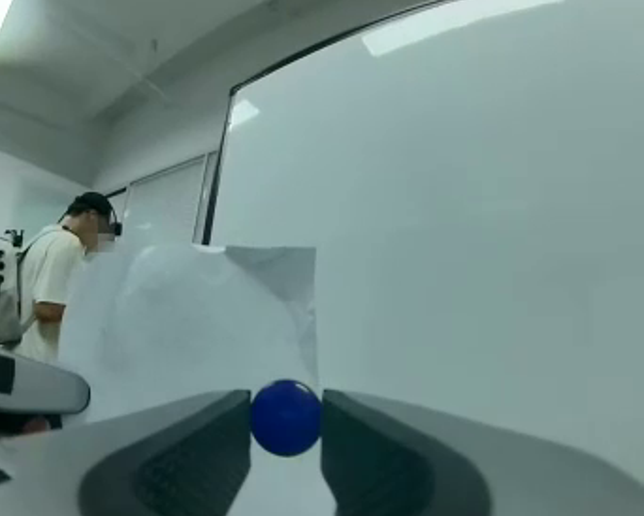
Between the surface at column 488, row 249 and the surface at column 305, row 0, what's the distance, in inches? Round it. Somewhere around 94 inches.
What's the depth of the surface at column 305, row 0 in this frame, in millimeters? The camera is 1670 millimeters from the surface at column 305, row 0.
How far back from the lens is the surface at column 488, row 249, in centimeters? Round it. Its depth is about 27 centimeters.
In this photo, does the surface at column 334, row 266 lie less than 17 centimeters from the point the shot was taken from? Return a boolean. False
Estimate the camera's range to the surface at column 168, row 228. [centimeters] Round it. I'd say 188 centimeters.
